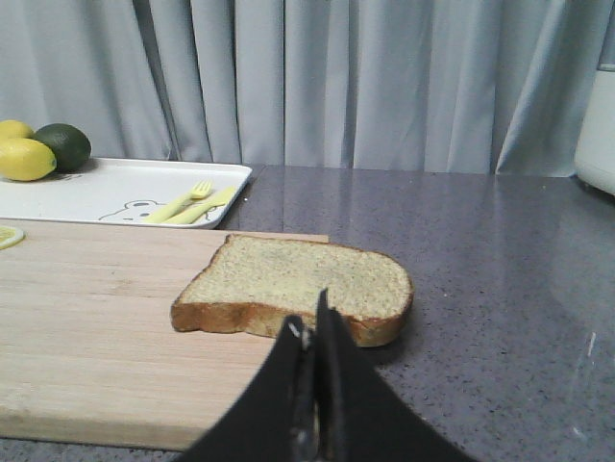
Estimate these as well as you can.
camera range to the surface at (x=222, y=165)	28 inches
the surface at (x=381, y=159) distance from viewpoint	30 inches
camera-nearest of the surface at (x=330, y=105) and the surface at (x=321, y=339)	the surface at (x=321, y=339)
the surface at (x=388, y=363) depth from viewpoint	11 inches
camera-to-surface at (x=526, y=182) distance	28 inches
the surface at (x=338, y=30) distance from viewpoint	27 inches
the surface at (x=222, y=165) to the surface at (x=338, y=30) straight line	10 inches
